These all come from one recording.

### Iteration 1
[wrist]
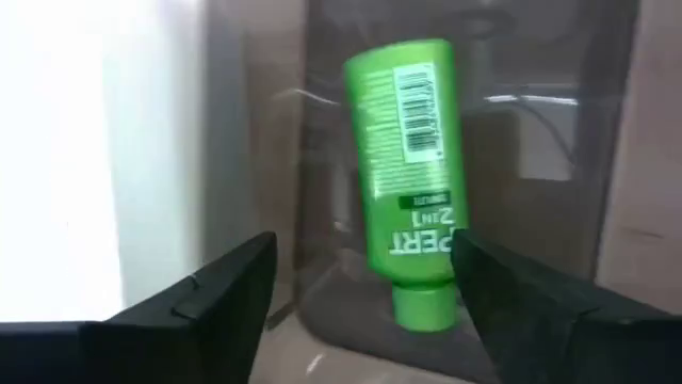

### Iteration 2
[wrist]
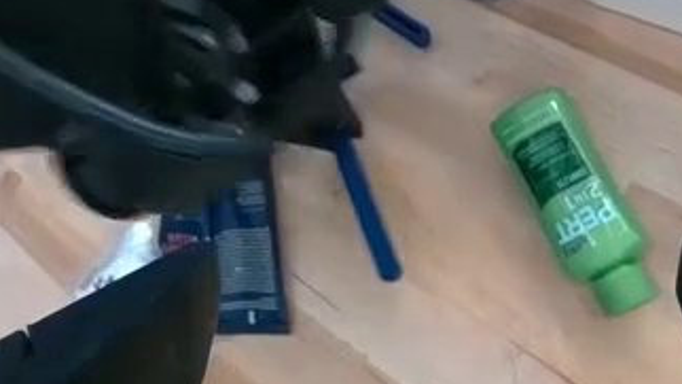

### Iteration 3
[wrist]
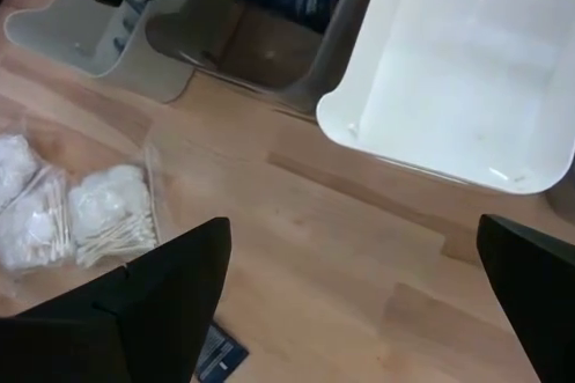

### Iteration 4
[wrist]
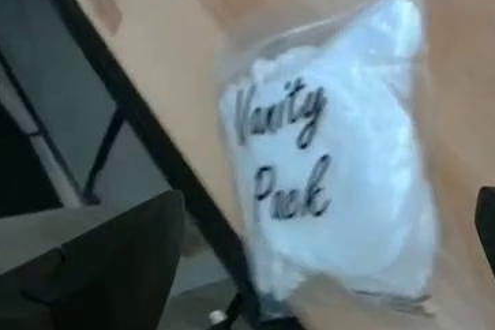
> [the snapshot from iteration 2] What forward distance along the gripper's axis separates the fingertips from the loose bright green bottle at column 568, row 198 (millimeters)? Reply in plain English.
167 mm.
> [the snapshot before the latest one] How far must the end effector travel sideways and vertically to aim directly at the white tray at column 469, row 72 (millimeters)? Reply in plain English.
Approximately 96 mm to the right and 26 mm up.
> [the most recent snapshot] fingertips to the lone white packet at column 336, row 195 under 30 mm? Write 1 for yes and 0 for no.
1
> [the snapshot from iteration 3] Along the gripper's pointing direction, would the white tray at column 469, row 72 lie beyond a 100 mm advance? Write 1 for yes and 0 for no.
1
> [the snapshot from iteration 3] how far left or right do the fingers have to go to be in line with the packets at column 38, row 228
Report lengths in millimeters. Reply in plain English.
279 mm to the left, approximately.
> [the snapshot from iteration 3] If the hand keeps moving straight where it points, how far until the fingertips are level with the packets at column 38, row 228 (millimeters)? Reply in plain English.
210 mm ahead.
